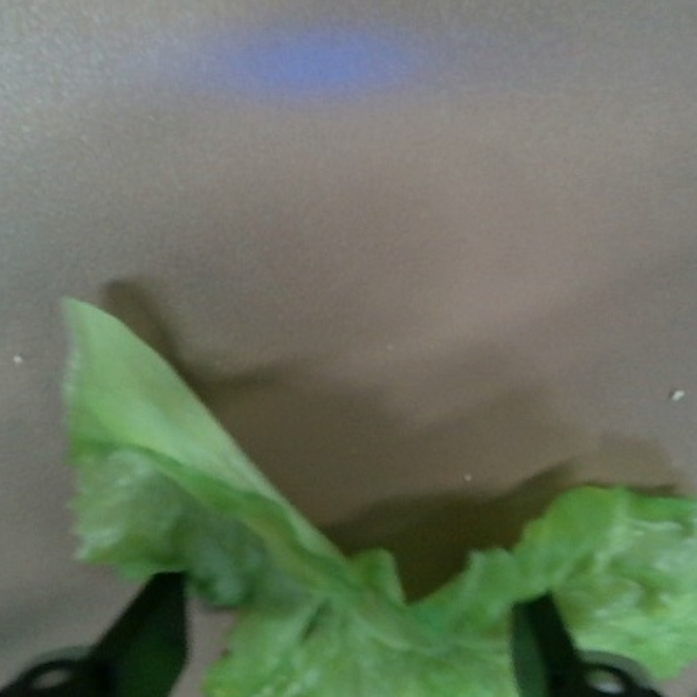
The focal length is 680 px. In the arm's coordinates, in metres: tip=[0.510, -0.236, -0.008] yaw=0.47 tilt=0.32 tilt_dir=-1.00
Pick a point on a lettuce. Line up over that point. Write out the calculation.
Lettuce: pixel (343, 676)
Spot straight below the gripper: (354, 601)
Gap right in the picture ~ -0.002 m
Gap up in the picture ~ 0.003 m
Picture right, in the arm's axes = (cos(yaw), sin(yaw)) = (cos(0.47), sin(0.47)) = (0.892, 0.453)
Picture up, in the arm's axes = (-sin(yaw), cos(yaw)) = (-0.453, 0.892)
Move = gap right * picture right + gap up * picture up = -0.002 * (0.892, 0.453) + 0.003 * (-0.453, 0.892) = (-0.003, 0.002) m
Goal = tip + move = (0.510, -0.236) + (-0.003, 0.002) = (0.507, -0.234) m
Distance to move = sqrt((-0.003)**2 + 0.002**2) = 0.004 m
Lined up before the move (within 0.02 m)? 0.004 < 0.02, so yes
